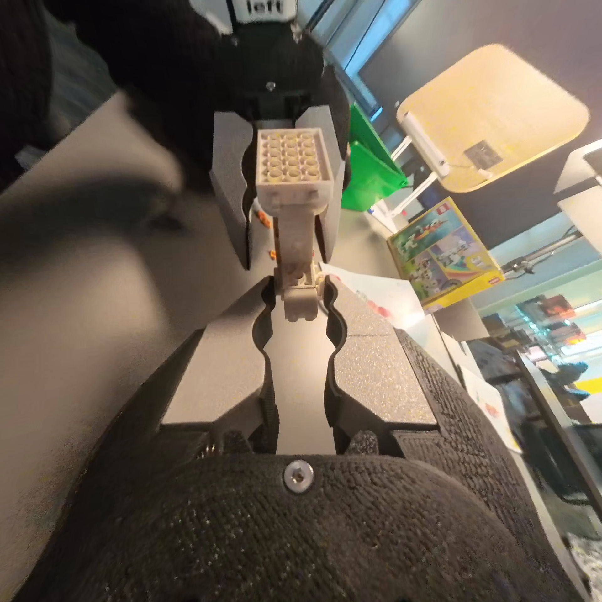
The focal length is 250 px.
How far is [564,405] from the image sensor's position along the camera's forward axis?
4119mm

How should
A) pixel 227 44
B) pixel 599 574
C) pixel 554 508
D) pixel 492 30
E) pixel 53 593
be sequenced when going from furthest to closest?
1. pixel 554 508
2. pixel 492 30
3. pixel 599 574
4. pixel 227 44
5. pixel 53 593

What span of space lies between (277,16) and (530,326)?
665.5cm

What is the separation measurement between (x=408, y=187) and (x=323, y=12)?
179.1 centimetres

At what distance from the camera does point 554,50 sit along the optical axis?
3.760ft

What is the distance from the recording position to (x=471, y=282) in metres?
0.42

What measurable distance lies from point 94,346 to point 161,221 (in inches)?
3.91

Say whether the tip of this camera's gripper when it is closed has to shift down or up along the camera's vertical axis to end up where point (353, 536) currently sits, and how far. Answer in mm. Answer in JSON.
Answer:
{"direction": "down", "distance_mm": 53}

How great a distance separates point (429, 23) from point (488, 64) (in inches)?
33.82

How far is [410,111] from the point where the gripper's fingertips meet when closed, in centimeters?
71.7

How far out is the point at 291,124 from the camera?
0.600 feet

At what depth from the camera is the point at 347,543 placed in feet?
0.14

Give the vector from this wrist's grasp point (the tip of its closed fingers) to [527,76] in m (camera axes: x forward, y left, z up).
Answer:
(0.359, -0.460, 0.441)

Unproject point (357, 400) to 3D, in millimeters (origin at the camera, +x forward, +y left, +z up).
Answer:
(69, -15, -27)

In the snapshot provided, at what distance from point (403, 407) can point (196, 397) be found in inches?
2.21

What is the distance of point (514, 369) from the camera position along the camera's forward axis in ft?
6.63

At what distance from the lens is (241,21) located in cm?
16.3

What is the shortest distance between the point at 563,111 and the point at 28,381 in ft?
2.58

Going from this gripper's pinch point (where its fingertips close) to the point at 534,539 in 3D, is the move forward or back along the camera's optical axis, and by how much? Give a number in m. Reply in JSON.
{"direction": "back", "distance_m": 0.108}

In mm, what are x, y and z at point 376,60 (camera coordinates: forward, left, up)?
(1184, -352, 1125)

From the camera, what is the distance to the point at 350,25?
6.975 ft

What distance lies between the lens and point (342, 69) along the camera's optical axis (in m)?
2.29

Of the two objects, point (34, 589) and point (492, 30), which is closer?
point (34, 589)

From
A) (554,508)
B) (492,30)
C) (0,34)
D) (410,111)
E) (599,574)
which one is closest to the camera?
(0,34)

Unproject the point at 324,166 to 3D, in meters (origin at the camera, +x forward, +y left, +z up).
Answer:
(0.107, -0.010, 0.057)

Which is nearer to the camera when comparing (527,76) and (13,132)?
(13,132)

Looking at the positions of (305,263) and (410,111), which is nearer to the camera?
(305,263)
